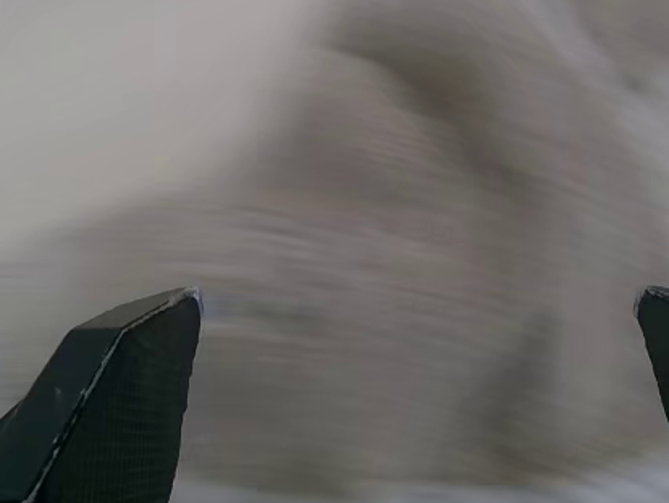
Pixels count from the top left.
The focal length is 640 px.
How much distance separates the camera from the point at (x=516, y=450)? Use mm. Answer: 128 mm
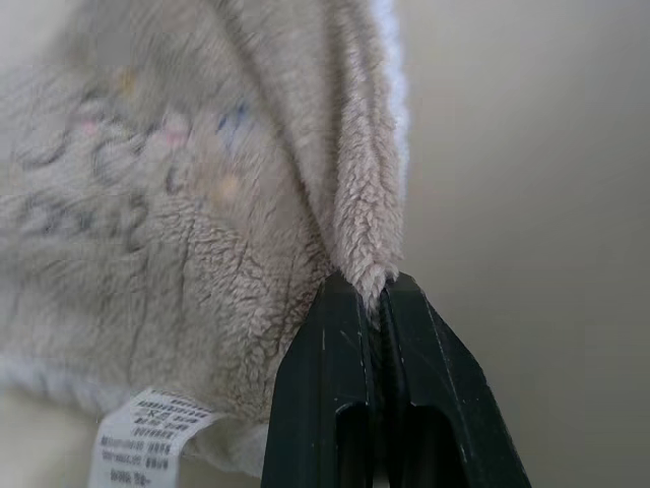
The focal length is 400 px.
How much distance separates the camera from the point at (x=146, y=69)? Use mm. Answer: 114 mm
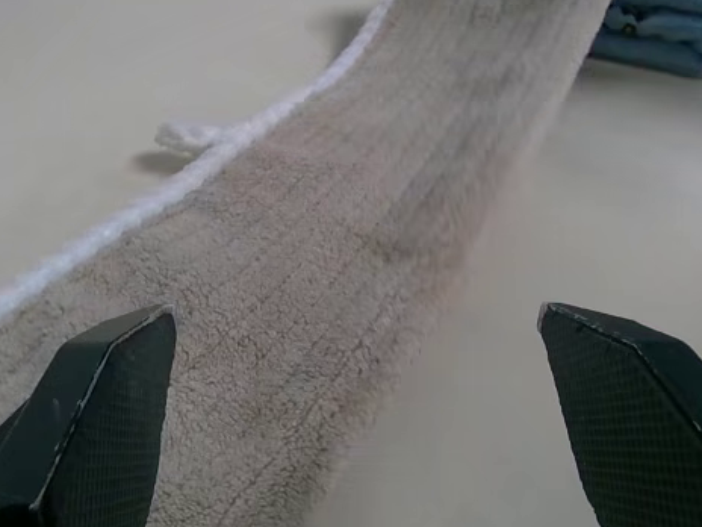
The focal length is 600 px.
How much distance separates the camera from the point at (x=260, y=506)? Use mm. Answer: 124 mm
